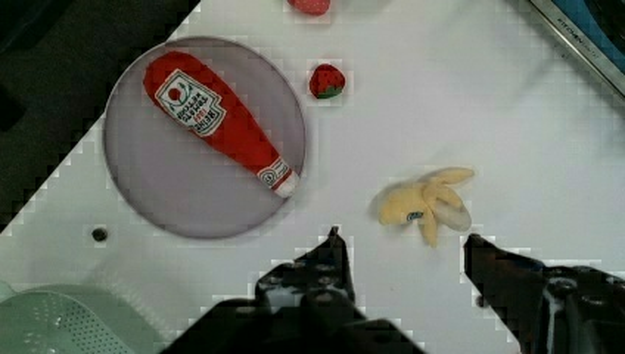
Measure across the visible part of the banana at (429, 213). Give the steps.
Physical span ≈ 7.8 cm
Opposite edges: (418, 179), (437, 236)
Apparent span = √((437 − 418)² + (236 − 179)²) = 60 px
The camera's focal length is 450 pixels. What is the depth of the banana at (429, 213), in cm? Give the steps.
Depth = focal length × physical span / apparent span = 450 × 7.8 / 60 = 58.5 cm
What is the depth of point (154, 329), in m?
0.577
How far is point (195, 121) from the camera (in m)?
0.521
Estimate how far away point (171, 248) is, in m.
0.580
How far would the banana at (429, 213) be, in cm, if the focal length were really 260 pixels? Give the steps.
Depth = focal length × physical span / apparent span = 260 × 7.8 / 60 = 33.8 cm
